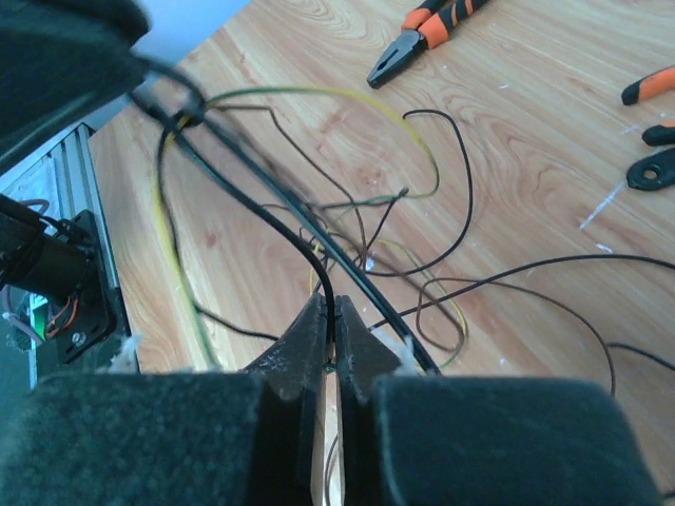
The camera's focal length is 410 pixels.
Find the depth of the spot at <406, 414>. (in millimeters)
about 32 mm

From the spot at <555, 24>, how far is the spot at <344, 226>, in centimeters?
about 25.5 cm

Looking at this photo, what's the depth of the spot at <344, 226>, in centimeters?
about 35.2 cm

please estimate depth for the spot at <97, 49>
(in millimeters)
about 89 mm

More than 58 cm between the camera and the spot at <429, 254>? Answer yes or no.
no

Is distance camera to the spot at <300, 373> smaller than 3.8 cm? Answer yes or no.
no

